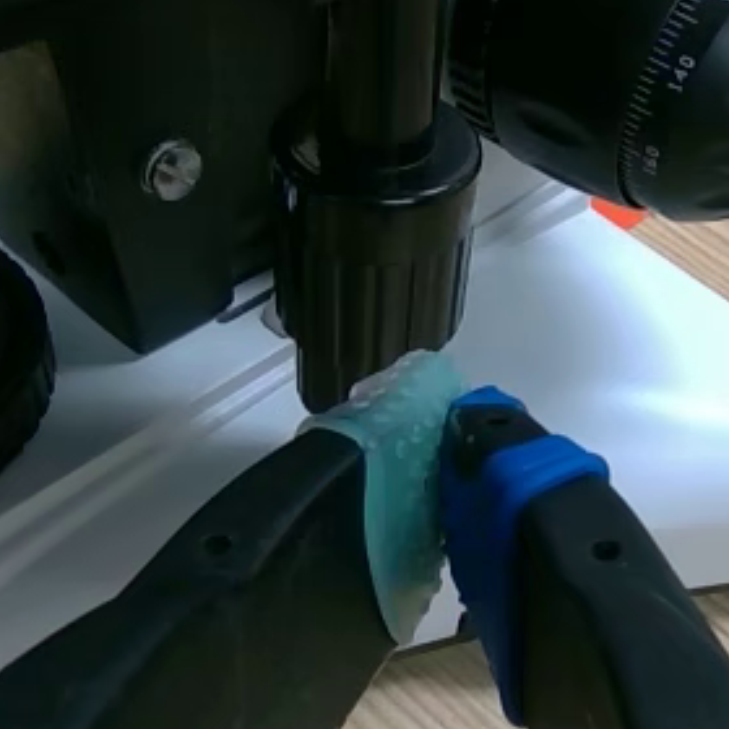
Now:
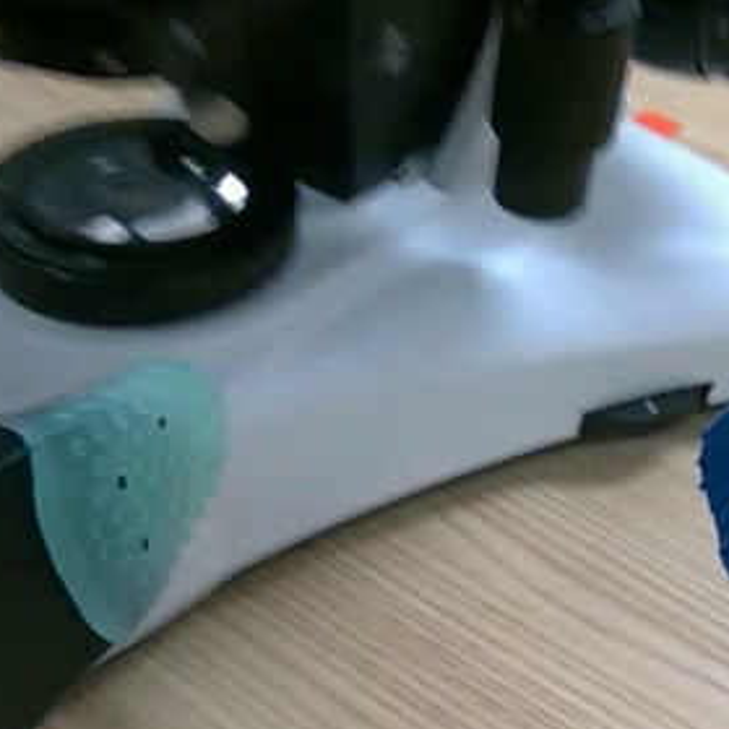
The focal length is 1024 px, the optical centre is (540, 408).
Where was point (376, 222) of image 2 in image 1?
[166, 386]
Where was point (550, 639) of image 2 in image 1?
out of view
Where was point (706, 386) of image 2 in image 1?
hidden
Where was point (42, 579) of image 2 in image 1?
on the gripper
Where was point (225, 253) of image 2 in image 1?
out of view
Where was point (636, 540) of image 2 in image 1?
out of view
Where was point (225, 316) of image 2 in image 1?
out of view
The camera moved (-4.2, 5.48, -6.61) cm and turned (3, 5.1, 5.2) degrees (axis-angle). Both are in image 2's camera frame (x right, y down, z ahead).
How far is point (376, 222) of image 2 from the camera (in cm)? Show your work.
Match in image 1: (166, 386)
Lens distortion: small
Corrected for the turn = (166, 386) rotated by (-3, -5.1, -5.2) degrees = (61, 479)
Disparity in x = 61 - 376 = -315 px
Pixels from centre = 61 - 540 = -479 px
Depth = (focal length * move right - pixels from centre * move ahead) / disparity = (1024 * (-4.2) - (-479) * (-6.61)) / (-315) = (-4300.8 - 3166.19) / (-315) = -7466.99 / (-315) = 23.7 cm
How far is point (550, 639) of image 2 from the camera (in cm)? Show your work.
Match in image 1: out of view, so can't triangulate
Depth ≈ 24.7 cm
